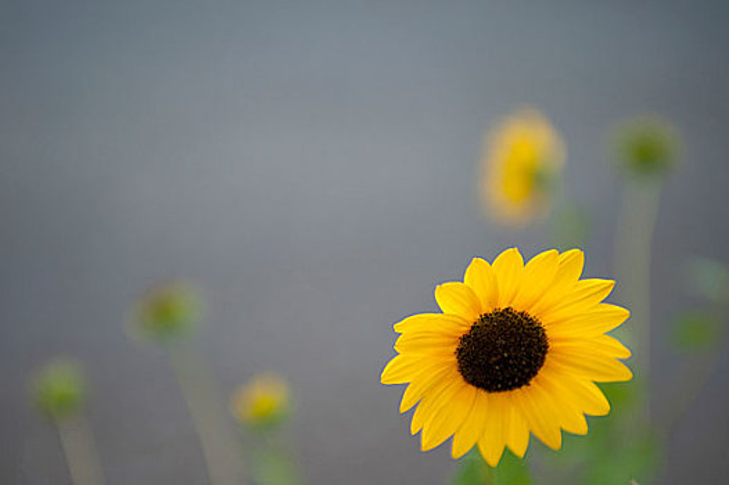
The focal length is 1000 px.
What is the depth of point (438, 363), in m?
0.28
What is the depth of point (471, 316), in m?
0.28
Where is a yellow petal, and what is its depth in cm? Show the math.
Pixel: (591, 366)
Endpoints: (548, 356), (632, 376)
Span in the image = √((632 - 548)² + (376 - 356)²) = 86 px
Physical span ≈ 2.4 cm
Distance = focal length × physical span / span in the image = 1000 × 2.4 / 86 = 27.9 cm
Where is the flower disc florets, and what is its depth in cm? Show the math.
Pixel: (502, 351)
Endpoints: (460, 373), (543, 329)
Span in the image = √((543 - 460)² + (373 - 329)²) = 94 px
Physical span ≈ 2.6 cm
Distance = focal length × physical span / span in the image = 1000 × 2.6 / 94 = 27.7 cm
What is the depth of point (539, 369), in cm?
28.5
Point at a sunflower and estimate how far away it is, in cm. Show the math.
Pixel: (509, 356)
Endpoints: (401, 412), (617, 306)
Span in the image = √((617 - 401)² + (412 - 306)²) = 241 px
Physical span ≈ 6.7 cm
Distance = focal length × physical span / span in the image = 1000 × 6.7 / 241 = 27.8 cm
